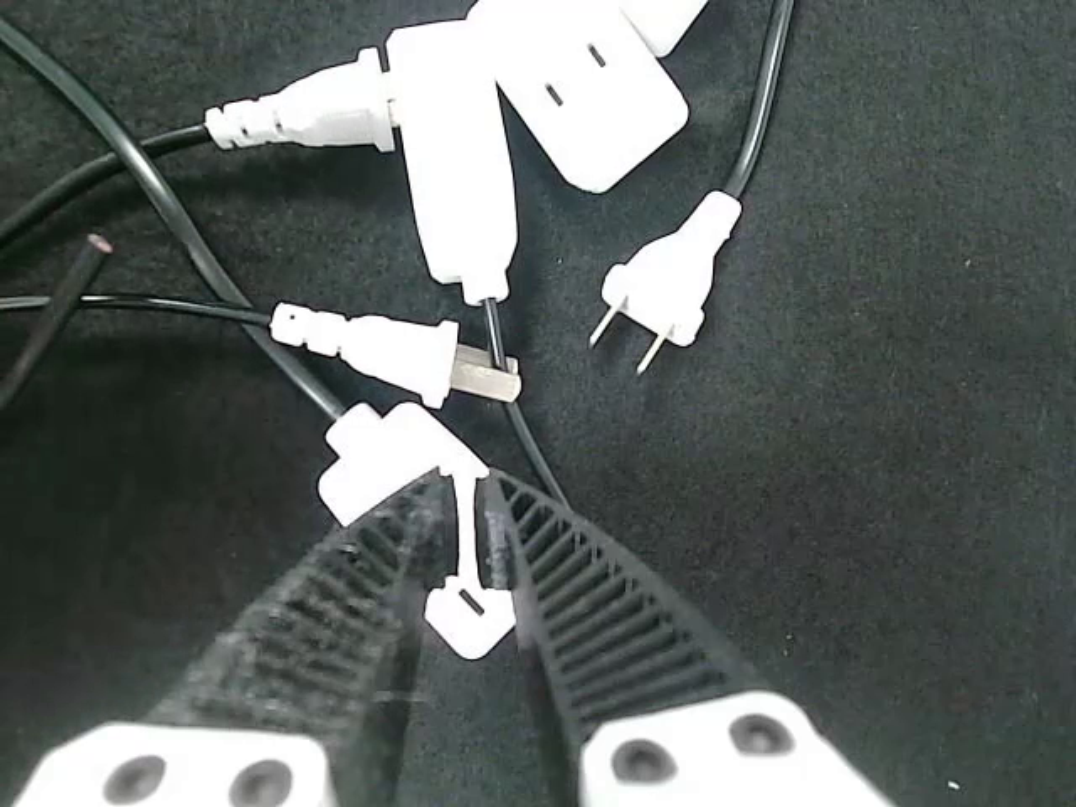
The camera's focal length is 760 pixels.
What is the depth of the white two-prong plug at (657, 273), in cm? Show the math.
True span ≈ 2.1 cm
Edge pixels: (624, 262), (709, 292)
Apparent span = sqrt((709 - 624)^2 + (292 - 262)^2) = 90 px
Distance = focal length * true span / apparent span = 760 * 2.1 / 90 = 17.7 cm
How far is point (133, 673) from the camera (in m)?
0.16
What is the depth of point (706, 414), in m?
0.18
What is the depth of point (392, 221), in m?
0.18
